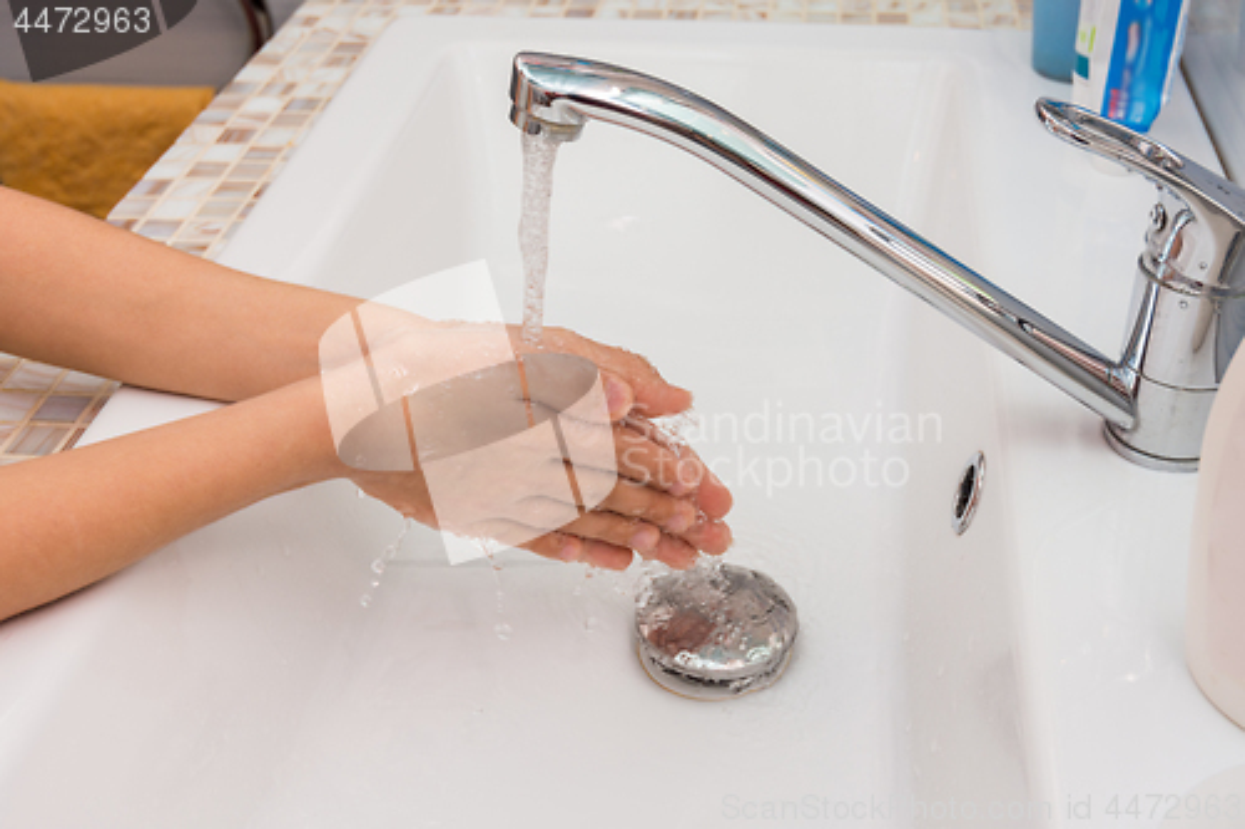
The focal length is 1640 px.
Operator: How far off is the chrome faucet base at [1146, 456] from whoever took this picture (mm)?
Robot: 624mm
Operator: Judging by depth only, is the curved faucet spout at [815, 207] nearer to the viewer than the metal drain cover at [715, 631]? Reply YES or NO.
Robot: YES
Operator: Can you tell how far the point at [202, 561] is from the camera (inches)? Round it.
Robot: 26in
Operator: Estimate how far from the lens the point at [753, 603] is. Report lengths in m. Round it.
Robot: 0.73m
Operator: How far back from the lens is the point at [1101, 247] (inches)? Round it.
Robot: 29in
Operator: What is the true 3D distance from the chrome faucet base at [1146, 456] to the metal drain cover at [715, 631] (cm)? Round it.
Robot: 20cm
